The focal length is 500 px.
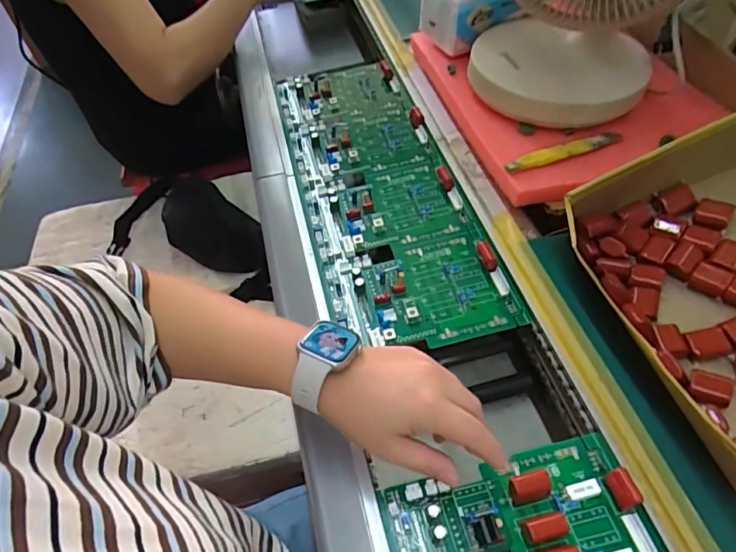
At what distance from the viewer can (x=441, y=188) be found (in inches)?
22.44

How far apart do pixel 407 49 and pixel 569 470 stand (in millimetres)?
597

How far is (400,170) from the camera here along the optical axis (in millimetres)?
592

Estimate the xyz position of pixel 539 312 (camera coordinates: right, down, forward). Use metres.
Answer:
(0.154, 0.033, 0.460)

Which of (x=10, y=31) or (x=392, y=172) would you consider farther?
(x=10, y=31)

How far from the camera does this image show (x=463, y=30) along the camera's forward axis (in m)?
0.62

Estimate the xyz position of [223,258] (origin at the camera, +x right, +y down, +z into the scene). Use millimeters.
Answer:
(-237, -28, 816)

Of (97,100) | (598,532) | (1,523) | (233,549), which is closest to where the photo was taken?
(1,523)

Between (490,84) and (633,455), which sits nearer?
(633,455)

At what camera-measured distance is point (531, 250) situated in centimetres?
49.5

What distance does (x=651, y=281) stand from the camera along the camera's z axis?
1.462 ft

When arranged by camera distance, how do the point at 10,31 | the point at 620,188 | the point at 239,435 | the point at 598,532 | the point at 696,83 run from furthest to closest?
1. the point at 10,31
2. the point at 239,435
3. the point at 696,83
4. the point at 620,188
5. the point at 598,532

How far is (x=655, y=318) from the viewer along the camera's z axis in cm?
42.7

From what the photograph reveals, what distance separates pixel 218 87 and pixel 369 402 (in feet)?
2.04

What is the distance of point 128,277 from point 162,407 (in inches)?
14.01

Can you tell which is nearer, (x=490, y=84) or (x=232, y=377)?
(x=232, y=377)

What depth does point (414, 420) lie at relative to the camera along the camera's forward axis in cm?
31.5

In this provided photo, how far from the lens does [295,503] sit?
543mm

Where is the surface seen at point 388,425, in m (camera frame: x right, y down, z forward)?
(0.013, 0.095, 0.320)

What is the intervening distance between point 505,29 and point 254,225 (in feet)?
1.39

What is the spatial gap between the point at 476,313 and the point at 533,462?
138 millimetres

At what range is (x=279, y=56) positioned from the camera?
3.409 ft

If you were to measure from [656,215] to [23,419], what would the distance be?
0.51m
